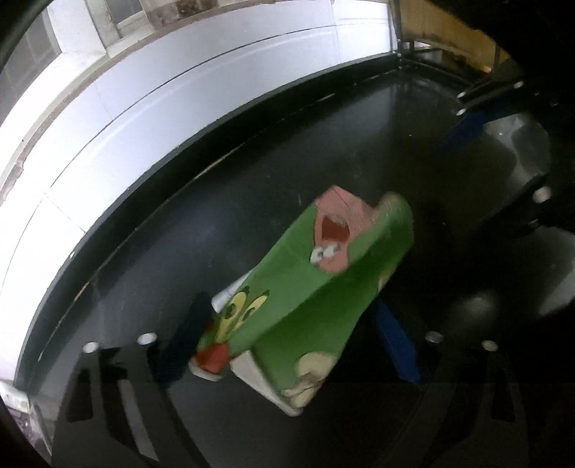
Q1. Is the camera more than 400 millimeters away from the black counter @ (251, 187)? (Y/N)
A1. N

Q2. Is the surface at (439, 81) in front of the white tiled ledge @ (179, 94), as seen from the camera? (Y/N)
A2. N

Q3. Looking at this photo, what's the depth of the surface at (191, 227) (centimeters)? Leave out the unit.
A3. 19.9

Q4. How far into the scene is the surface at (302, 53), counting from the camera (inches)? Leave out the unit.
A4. 9.2

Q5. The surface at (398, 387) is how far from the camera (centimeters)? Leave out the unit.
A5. 9.6

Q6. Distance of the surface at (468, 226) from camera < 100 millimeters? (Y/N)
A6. N

